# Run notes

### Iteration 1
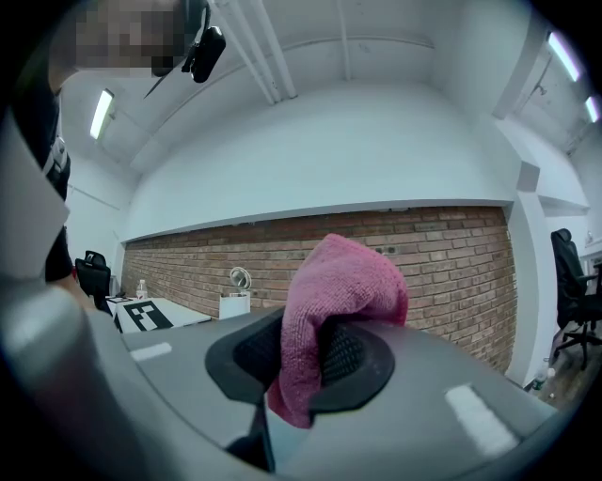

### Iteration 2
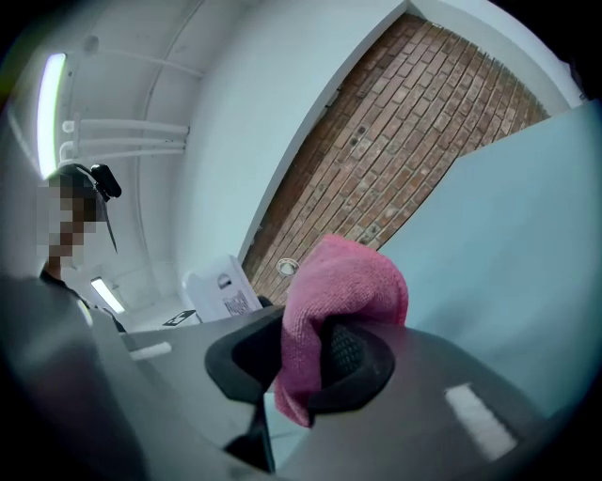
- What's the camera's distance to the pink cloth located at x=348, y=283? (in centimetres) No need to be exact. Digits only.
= 9
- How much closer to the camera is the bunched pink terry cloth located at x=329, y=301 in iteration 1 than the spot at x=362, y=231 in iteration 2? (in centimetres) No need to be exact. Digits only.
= 62
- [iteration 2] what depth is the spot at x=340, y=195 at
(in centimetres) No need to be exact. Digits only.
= 71
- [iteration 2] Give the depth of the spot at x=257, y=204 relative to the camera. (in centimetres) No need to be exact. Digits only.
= 81
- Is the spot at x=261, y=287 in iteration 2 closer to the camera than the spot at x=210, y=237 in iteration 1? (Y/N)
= N
